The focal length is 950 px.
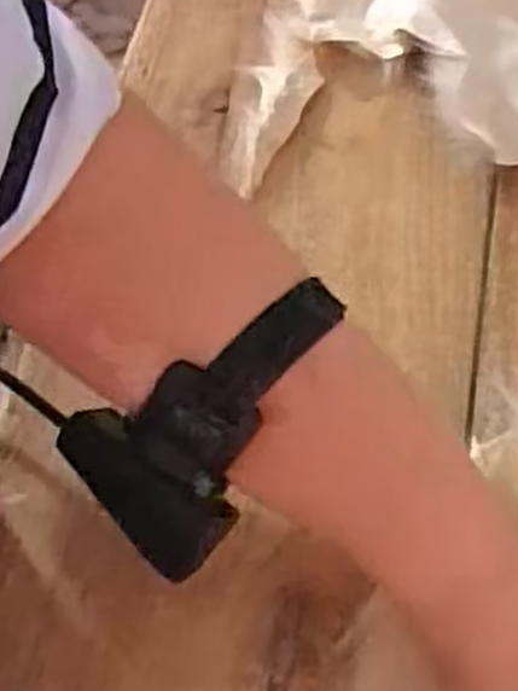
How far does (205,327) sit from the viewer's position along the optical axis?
1.061ft

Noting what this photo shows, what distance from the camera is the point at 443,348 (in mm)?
451

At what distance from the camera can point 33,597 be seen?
1.377 ft

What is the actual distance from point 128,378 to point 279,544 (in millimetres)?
122

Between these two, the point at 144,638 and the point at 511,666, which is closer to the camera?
the point at 511,666

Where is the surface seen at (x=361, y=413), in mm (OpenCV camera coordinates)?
(35, 22, 327)

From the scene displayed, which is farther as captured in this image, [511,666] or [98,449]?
[98,449]

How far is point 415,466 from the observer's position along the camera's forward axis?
33.0 centimetres

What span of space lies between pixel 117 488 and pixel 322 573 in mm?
95

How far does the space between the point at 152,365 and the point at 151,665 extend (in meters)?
0.141

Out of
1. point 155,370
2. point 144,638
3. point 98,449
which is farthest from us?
point 144,638

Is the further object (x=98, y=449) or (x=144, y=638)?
(x=144, y=638)

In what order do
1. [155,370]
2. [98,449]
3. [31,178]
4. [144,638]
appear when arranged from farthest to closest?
[144,638], [98,449], [155,370], [31,178]

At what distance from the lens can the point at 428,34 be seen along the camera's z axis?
0.457 meters

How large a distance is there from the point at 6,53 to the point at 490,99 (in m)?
0.276

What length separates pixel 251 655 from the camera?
0.404 metres

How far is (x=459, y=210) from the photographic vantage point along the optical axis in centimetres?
46.7

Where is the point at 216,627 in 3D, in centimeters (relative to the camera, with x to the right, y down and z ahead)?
(-1.5, 11.0, 40.9)

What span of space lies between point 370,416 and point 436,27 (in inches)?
9.02

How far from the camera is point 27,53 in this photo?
0.962 feet

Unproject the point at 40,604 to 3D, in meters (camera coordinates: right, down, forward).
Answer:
(-0.085, 0.101, 0.419)

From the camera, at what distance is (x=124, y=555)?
0.426 metres

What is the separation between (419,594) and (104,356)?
13.1cm
